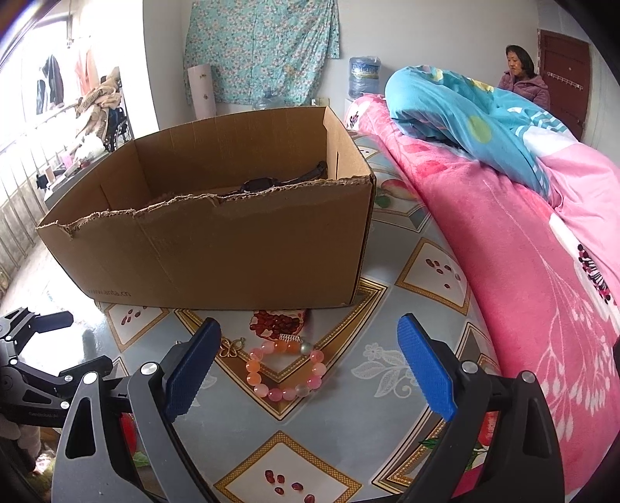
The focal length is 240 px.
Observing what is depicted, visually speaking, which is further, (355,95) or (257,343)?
(355,95)

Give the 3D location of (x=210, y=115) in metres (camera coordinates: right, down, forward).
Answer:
(-0.822, -1.195, 1.657)

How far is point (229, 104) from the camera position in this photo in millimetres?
1748

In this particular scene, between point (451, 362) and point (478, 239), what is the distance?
0.197 metres

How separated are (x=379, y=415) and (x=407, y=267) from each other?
0.127 metres

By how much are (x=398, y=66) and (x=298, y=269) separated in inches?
87.45

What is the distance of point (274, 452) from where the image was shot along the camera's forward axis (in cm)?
11.4

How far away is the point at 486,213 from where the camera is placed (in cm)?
22.5

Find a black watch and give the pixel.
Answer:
(264, 184)

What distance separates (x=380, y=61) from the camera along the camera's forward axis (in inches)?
56.70

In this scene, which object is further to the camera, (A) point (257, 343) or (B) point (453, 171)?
(B) point (453, 171)

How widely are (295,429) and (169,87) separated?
2.208 meters

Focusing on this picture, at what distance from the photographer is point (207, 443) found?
11.4 cm

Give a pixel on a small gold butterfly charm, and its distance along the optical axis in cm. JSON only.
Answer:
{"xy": [231, 347], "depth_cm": 16.9}

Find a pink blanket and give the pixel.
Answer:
(523, 252)

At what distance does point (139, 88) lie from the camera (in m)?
1.084

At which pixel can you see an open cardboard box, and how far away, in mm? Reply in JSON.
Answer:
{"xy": [217, 248], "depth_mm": 137}

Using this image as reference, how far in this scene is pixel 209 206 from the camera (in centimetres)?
11.4

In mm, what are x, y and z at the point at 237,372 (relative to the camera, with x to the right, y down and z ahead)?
(-51, 86, 154)

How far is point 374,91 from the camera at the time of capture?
152.2cm

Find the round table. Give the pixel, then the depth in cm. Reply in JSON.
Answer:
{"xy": [388, 372], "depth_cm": 14.3}

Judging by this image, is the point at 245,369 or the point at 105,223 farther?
the point at 245,369
